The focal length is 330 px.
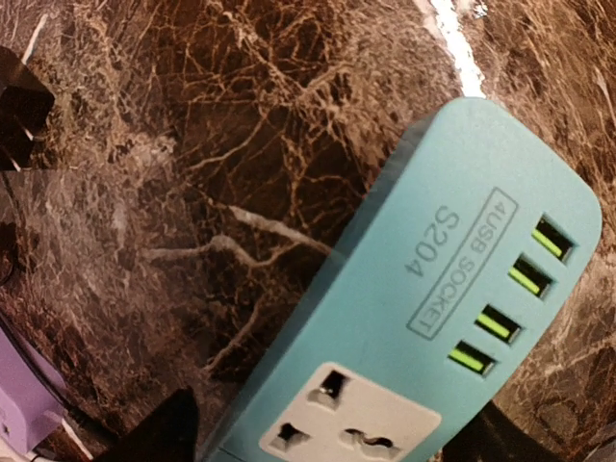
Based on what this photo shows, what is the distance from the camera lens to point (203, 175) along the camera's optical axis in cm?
9.2

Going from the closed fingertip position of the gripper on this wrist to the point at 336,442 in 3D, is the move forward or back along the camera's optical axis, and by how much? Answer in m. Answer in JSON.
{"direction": "back", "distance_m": 0.027}

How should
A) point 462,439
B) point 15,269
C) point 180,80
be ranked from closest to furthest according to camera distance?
point 462,439 < point 180,80 < point 15,269

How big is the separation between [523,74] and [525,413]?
0.394ft

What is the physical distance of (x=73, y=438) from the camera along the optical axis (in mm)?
126

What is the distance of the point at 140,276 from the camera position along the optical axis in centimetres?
10.1

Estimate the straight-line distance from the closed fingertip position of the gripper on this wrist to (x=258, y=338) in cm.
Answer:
2.7

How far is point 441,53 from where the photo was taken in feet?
0.256

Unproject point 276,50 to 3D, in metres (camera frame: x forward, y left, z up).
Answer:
(0.084, 0.007, 0.051)

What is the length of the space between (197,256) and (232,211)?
1.8cm

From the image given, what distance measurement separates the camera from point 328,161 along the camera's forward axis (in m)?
0.087

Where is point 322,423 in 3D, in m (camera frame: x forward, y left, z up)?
(0.065, -0.005, -0.043)

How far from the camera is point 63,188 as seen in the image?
0.099m

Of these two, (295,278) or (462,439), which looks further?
(295,278)

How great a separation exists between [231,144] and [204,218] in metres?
0.023

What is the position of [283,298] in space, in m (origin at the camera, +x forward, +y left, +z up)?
(0.096, 0.005, -0.020)

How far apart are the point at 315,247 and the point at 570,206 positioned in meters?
0.066

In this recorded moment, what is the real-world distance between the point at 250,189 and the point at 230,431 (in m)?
0.064

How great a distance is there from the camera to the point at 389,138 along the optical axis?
0.084m

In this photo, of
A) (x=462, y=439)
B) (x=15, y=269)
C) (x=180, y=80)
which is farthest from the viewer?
(x=15, y=269)

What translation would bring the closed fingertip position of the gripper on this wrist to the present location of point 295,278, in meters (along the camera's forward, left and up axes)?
(0.002, 0.004, 0.041)

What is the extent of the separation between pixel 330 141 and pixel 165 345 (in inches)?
3.40

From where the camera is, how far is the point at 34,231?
105mm

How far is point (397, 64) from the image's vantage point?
0.080 meters

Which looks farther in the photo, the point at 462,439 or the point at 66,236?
the point at 66,236

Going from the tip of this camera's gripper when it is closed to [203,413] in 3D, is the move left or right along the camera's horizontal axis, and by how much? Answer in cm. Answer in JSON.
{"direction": "left", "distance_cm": 3.9}
